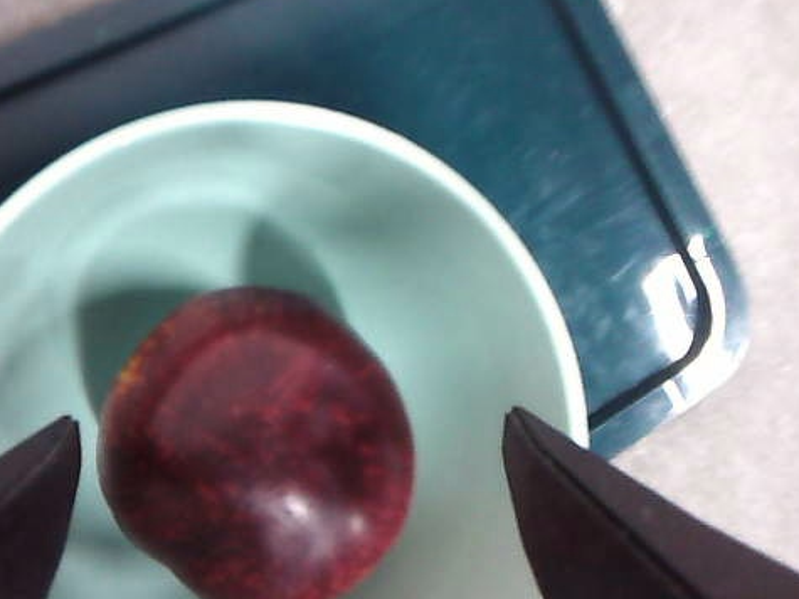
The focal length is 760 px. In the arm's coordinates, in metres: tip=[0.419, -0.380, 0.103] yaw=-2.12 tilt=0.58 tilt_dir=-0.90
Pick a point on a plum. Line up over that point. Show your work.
Plum: pixel (258, 473)
Spot straight below the gripper: (291, 430)
Gap right in the image ≈ -0.006 m
Gap up in the image ≈ -0.007 m
Image right, in the arm's axes = (cos(yaw), sin(yaw)) = (cos(-2.12), sin(-2.12)) = (-0.522, -0.853)
Image up, in the arm's axes = (-sin(yaw), cos(yaw)) = (0.853, -0.522)
Move = gap right × image right + gap up × image up = -0.006 × (-0.522, -0.853) + (-0.007) × (0.853, -0.522) = (-0.003, 0.009) m
Target = tip + move = (0.419, -0.380) + (-0.003, 0.009) = (0.416, -0.371) m
Length of the move = √((-0.003)² + 0.009²) = 0.009 m
Lined up already (within 0.02 m)? 0.009 < 0.02, so yes
